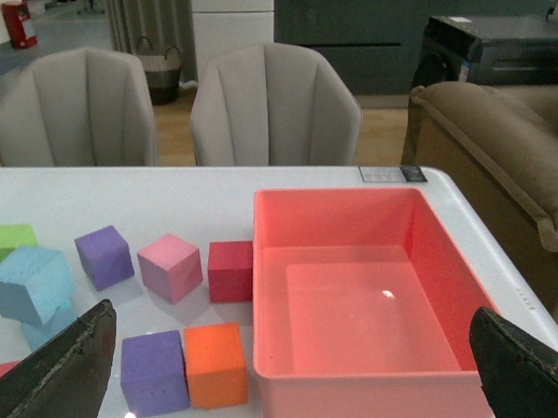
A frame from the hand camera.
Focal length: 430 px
What is the true 3D distance from the spot at pixel x=339, y=295 to the spot at pixel x=5, y=222?
1. 0.60 m
2. 1.02 m
=> 1.
Could you estimate how far the spot at pixel x=103, y=152 is from the camera?
1. 1.22 m
2. 0.46 m
3. 0.28 m
4. 0.75 m
=> 1.
Judging from the image, how far is the spot at pixel x=103, y=152 from the spot at pixel x=75, y=346?
1. 0.22 m
2. 1.25 m
3. 0.70 m
4. 0.39 m
=> 2.
Compare the spot at pixel x=339, y=295 with the spot at pixel x=57, y=316: which one is closer to the camera?
1. the spot at pixel x=57, y=316
2. the spot at pixel x=339, y=295
=> 1.
